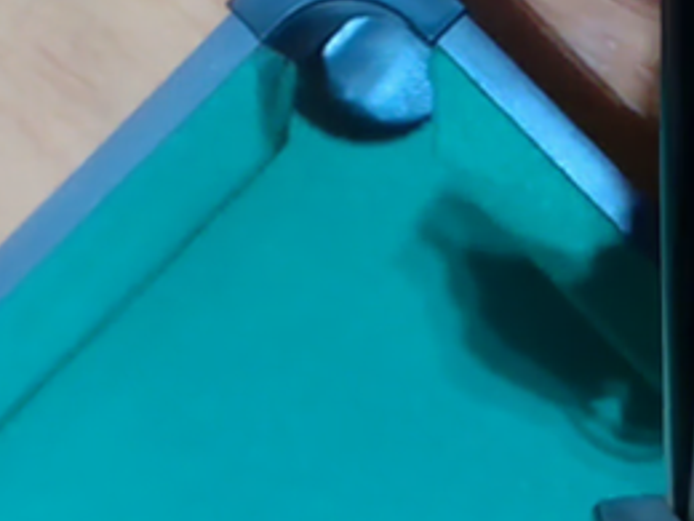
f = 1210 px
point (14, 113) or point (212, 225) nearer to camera Looks like point (212, 225).
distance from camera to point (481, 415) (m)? Approximately 0.289 m.
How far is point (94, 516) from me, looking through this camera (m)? Maybe 0.308 m.
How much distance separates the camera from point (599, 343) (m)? Somewhere near 0.282 m.
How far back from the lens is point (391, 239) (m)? 0.288 m from the camera.
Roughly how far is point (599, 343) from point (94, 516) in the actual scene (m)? 0.131 m or so.
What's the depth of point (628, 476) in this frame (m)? I'd say 0.283 m.
